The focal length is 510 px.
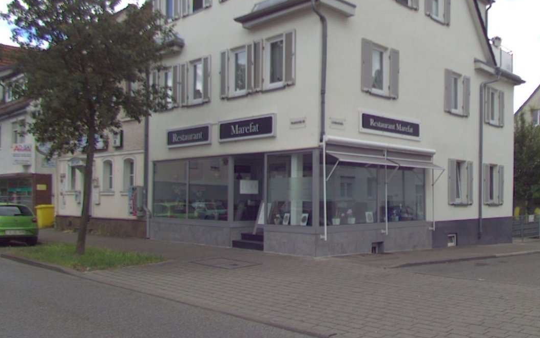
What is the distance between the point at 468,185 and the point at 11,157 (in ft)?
78.6

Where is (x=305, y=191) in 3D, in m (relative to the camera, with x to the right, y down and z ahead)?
(0.93, 0.57, 13.11)

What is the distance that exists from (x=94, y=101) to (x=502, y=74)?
14290 mm

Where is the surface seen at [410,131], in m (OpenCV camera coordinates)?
(4.20, -1.11, 14.96)

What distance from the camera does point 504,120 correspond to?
19333 mm

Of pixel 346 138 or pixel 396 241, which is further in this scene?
pixel 396 241

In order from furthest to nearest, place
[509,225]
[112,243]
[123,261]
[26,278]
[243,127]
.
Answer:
1. [509,225]
2. [112,243]
3. [243,127]
4. [123,261]
5. [26,278]

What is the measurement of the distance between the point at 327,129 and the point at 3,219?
1168cm

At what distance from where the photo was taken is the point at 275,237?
13256 mm

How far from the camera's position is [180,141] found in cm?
1708

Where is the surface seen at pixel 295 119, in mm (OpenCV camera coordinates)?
(679, -1218, 13083)

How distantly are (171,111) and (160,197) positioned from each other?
2904mm

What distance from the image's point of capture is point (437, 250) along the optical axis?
15111 mm

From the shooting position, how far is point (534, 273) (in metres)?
10.3

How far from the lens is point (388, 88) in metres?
14.4

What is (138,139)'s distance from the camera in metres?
19.2

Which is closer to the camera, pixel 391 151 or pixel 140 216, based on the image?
pixel 391 151

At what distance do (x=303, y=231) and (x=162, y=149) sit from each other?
7.30m

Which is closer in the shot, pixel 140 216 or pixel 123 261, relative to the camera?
pixel 123 261

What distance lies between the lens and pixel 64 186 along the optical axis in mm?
23972

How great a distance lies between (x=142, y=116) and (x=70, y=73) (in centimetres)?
303

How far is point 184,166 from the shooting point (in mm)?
19108

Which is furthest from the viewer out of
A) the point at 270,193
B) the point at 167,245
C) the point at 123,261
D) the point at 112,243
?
the point at 112,243
